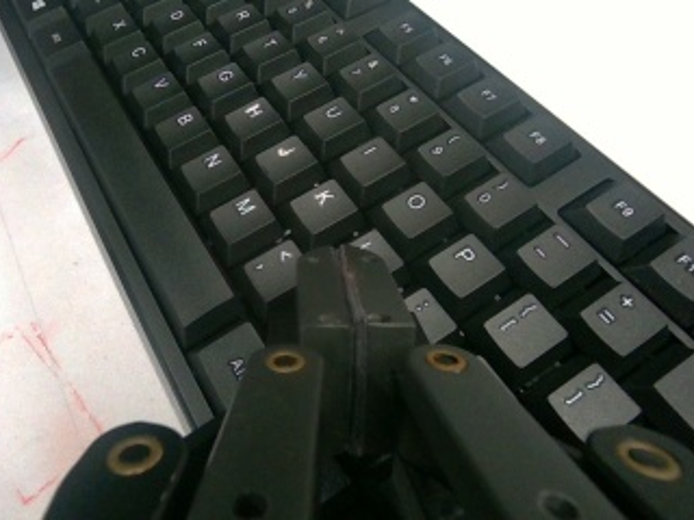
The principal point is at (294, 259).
in camera coordinates (x right, y down, z forward), what is the position of the space bar? use centimetres.
(-2.8, 0.3, 11.9)
